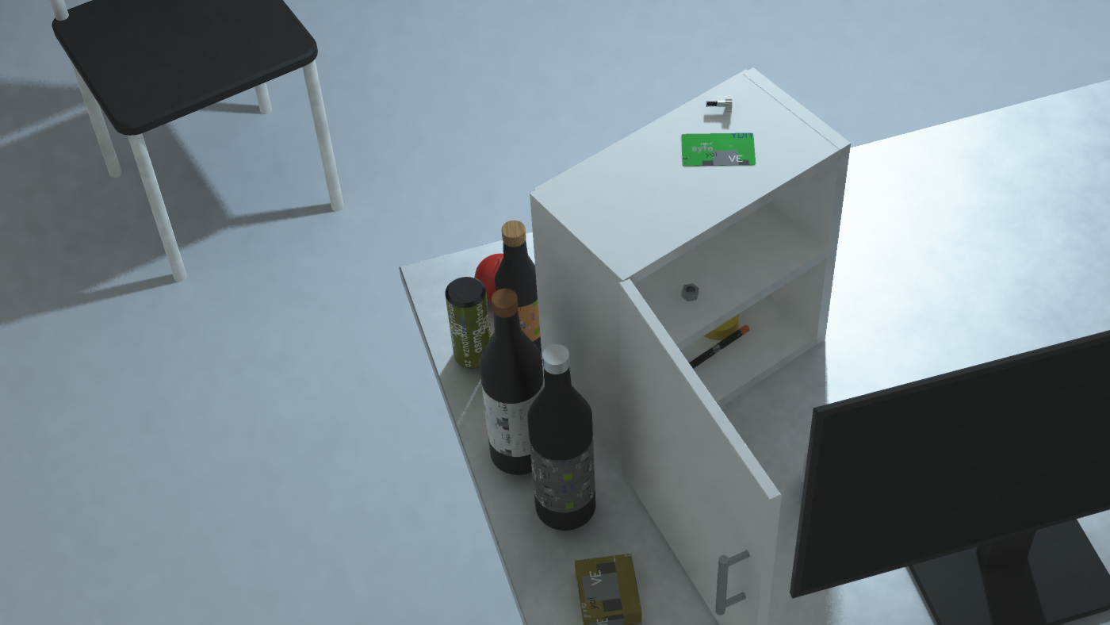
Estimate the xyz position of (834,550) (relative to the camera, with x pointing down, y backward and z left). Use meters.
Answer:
(0.263, -1.830, -0.308)

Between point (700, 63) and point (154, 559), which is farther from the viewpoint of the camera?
point (700, 63)

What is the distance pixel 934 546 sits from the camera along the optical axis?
1.889 m

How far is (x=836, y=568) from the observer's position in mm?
1861

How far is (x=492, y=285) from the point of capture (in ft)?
7.409

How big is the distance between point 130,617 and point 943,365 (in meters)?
1.619

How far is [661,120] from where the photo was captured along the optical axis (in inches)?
78.81

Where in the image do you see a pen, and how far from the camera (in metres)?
[719, 346], 2.206 metres

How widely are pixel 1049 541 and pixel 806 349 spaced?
0.408 metres

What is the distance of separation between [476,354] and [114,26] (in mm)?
1596

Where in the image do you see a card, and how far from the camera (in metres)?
(717, 149), 1.965 metres

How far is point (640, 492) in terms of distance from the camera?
6.790 ft

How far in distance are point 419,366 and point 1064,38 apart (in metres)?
1.775

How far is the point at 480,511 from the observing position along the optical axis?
316.3 centimetres

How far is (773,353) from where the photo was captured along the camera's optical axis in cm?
220.6

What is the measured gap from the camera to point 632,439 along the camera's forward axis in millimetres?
2015

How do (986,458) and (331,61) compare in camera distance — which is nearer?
(986,458)

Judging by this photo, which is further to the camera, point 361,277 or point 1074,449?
point 361,277

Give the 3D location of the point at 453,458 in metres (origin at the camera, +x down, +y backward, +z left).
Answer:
(0.285, -3.246, 0.198)
